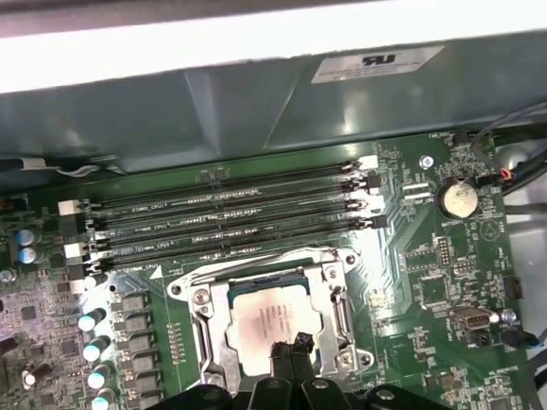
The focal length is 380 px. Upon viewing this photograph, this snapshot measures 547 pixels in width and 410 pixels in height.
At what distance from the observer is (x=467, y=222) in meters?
0.216

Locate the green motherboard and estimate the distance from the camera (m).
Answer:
[419, 264], 0.212 m

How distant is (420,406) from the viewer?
0.326 feet

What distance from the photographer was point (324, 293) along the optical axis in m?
0.198

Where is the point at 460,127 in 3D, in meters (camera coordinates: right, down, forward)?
(0.105, -0.044, 0.212)

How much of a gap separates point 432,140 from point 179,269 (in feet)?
0.520

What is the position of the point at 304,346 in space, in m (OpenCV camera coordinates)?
(0.013, 0.059, 0.154)

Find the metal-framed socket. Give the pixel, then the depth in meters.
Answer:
(204, 333), 0.192 meters

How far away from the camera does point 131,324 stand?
0.611ft

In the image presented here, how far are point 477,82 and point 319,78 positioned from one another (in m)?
0.064

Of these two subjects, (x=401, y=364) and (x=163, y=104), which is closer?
(x=163, y=104)

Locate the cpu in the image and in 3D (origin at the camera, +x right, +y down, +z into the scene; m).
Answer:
[266,323], at (-0.003, 0.061, 0.193)

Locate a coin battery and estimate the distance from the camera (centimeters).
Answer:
(457, 200), 20.9 centimeters

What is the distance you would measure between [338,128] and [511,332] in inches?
6.22

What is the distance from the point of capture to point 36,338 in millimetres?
187

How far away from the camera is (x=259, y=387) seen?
10.7 centimetres

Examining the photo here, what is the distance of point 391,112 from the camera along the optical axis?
156 millimetres

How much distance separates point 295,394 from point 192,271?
102mm

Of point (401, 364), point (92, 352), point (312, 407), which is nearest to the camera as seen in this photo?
point (312, 407)

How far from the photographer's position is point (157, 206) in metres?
0.195

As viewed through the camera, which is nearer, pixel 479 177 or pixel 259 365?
pixel 259 365
